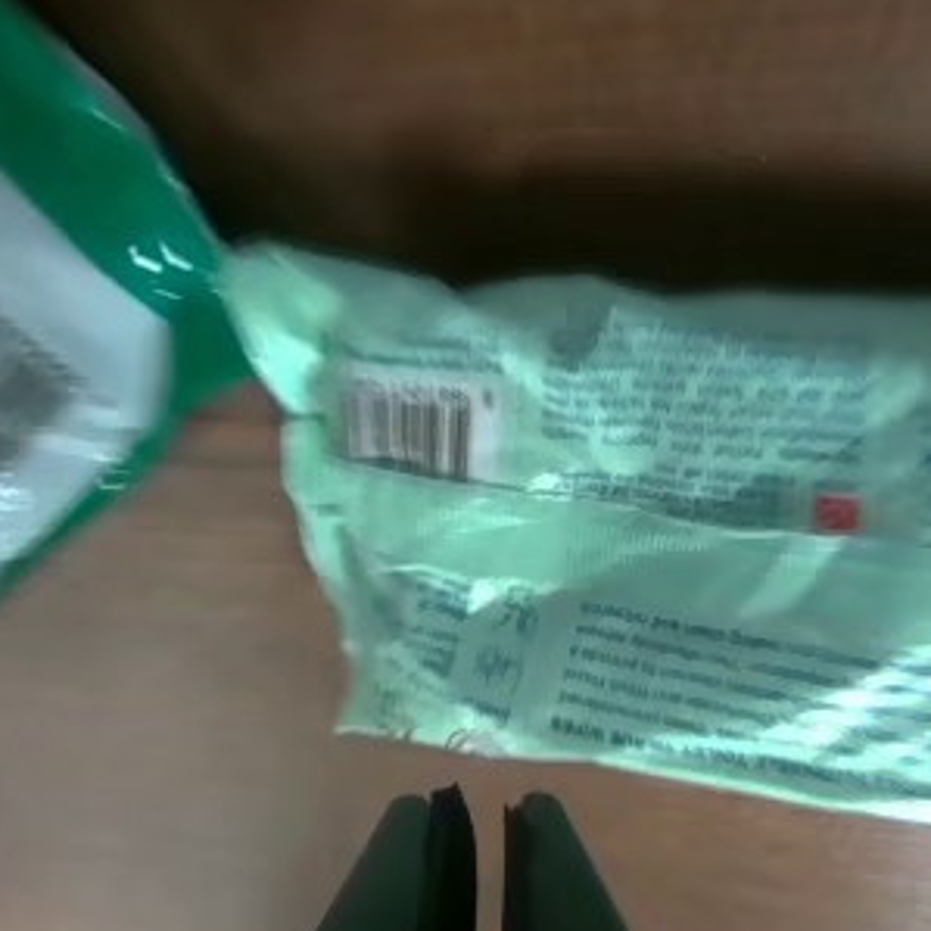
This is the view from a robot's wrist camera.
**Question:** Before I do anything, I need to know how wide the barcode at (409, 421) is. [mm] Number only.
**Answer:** 12

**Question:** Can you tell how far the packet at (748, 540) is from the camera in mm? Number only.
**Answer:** 123

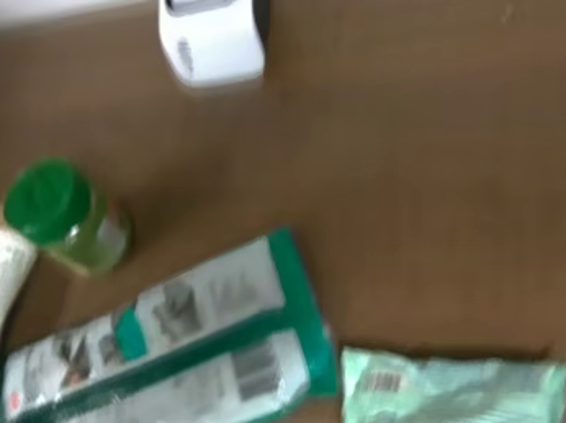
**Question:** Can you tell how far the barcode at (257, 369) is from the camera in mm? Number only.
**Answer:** 356

